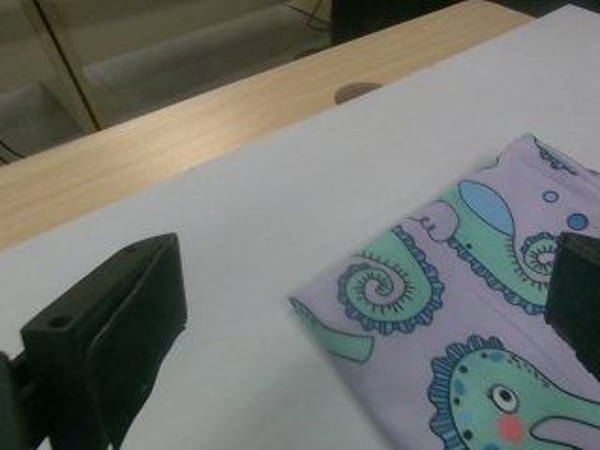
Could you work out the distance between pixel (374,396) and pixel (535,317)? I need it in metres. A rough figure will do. About 0.07 m
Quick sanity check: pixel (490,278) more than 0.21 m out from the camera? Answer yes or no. No
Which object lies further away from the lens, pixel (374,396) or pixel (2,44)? Pixel (2,44)
